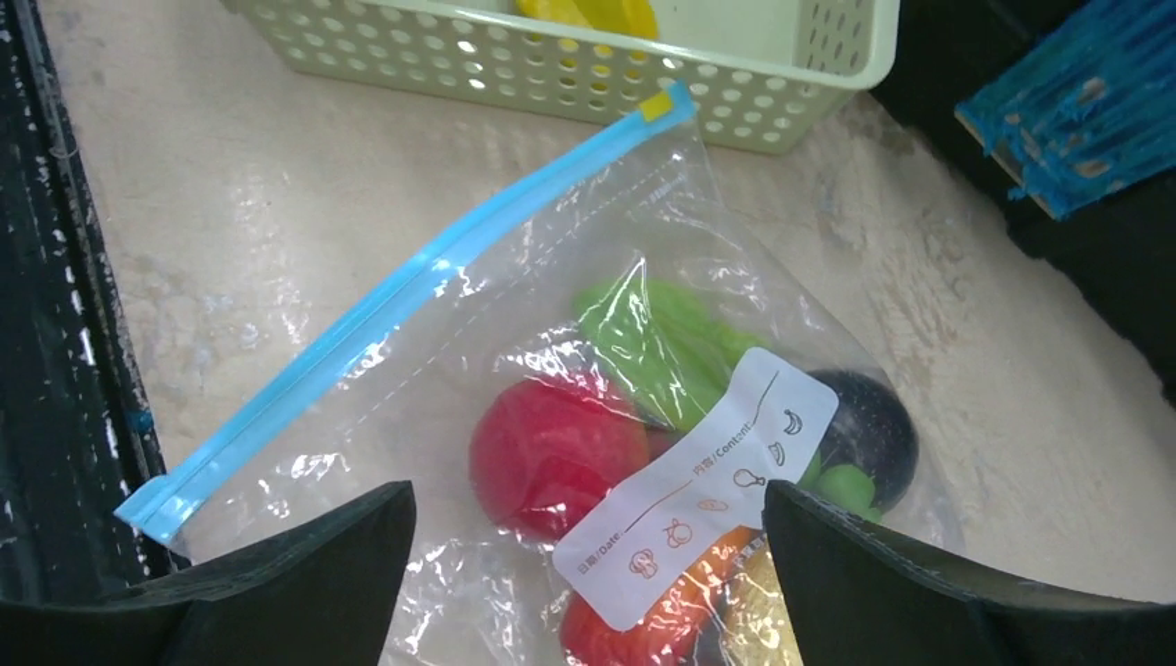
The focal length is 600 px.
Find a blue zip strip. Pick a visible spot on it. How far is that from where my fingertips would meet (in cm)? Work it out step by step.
Where the fingertips would meet: pixel (589, 489), depth ~ 14.6 cm
Blue zip strip: pixel (174, 496), depth ~ 17.3 cm
Ahead = object depth - fingertip depth = 17.3 - 14.6 = 2.7 cm
Right of the fingertips ~ -12.1 cm
Down from the fingertips ~ 0.9 cm
Distance = sqrt(ahead**2 + right**2 + down**2) = sqrt(2.7**2 + (-12.1)**2 + 0.9**2) = 12.4 cm
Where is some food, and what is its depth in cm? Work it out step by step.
Pixel: (556, 444)
Edge pixels: (482, 507), (614, 393)
Apparent size = sqrt((614 - 482)**2 + (507 - 393)**2) = 174 px
Physical size ~ 7.0 cm
Depth = focal length * physical size / apparent size = 600 * 7.0 / 174 = 24.1 cm
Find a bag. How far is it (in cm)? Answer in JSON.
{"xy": [594, 558], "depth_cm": 20.9}
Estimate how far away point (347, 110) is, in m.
0.312
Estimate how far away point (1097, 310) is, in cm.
32.6
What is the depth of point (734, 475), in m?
0.208
